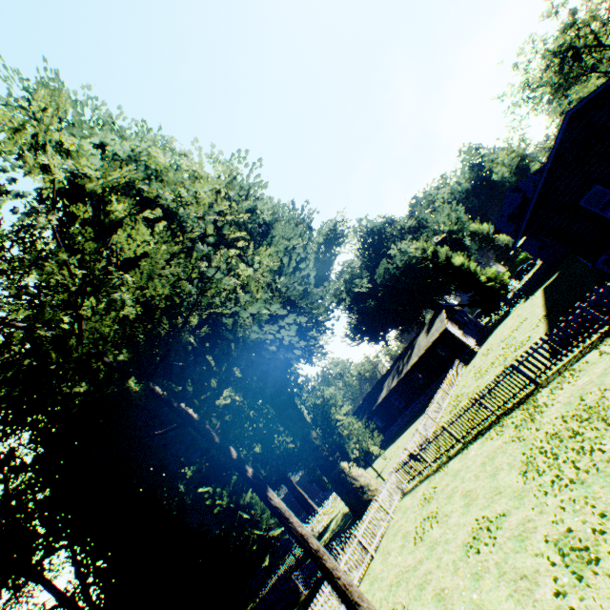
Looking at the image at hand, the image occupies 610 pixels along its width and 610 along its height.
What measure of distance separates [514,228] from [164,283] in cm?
5041

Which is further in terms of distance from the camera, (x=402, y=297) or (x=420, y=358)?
(x=402, y=297)

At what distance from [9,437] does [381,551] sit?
1796 cm

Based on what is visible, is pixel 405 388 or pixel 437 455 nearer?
pixel 437 455

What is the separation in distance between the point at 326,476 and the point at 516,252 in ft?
227

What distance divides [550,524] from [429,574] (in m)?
4.64

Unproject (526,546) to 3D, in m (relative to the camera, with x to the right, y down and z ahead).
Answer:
(5.08, 5.54, 6.99)

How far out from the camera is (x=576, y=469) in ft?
24.3

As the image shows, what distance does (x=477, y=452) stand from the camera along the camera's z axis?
13.6 meters

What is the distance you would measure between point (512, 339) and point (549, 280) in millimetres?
11396

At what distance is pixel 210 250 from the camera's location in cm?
2045

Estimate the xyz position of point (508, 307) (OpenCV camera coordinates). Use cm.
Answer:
(2475, 29, 3709)

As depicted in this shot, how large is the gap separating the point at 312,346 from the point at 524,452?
15066 mm

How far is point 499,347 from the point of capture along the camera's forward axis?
1052 inches

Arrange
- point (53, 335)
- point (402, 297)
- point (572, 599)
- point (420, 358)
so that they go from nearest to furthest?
point (572, 599) < point (53, 335) < point (420, 358) < point (402, 297)

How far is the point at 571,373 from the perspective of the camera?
37.5ft

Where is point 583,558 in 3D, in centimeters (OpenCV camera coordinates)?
(513, 465, 561)

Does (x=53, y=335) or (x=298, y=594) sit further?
(x=298, y=594)

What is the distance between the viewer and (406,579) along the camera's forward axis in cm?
1048

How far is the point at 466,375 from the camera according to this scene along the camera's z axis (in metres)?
30.5

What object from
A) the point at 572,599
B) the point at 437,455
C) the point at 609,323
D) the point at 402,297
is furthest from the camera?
the point at 402,297

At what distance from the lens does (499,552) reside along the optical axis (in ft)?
24.9

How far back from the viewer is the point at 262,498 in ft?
35.3
